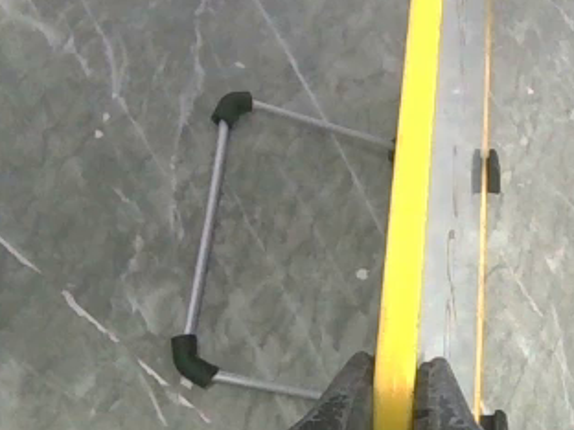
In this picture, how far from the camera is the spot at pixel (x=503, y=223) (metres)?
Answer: 0.484m
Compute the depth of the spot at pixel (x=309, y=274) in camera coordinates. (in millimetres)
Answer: 405mm
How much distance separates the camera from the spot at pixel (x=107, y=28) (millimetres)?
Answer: 416mm
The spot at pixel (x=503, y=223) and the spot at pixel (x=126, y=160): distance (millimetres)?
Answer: 230mm
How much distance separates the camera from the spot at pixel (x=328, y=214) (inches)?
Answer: 16.8in
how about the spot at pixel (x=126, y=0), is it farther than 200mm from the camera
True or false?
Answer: true
